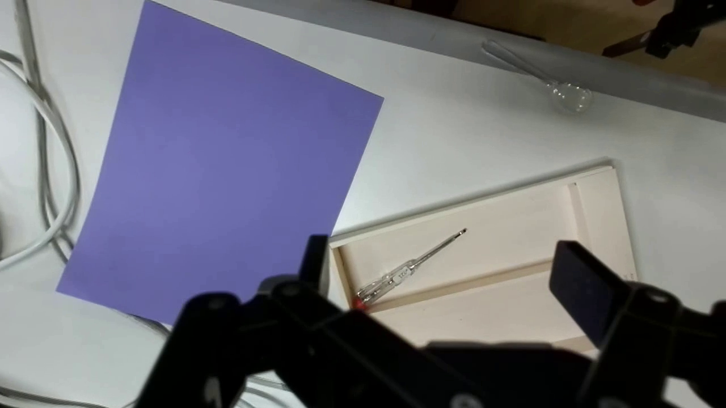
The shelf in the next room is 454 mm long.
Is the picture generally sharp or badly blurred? Generally sharp
How far away from the viewer does the spot at pixel (100, 235) sit? Measure in millimetres. 464
Estimate the camera's range to the point near (440, 246). Measure in millimetres. 439
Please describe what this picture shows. A black gripper is above a white table holding a purple sheet, a shallow wooden box with a screwdriver in it, a clear glass-like object with a rounded end, and some pale cables.
Tell me the distance from the viewpoint to the spot at pixel (517, 212). Measure in millimetres. 428
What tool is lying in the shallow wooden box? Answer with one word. Screwdriver
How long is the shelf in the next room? The shelf in the next room is 454 mm long.
Depth of the spot at pixel (182, 42) from the viewer? Measure in millimetres. 419
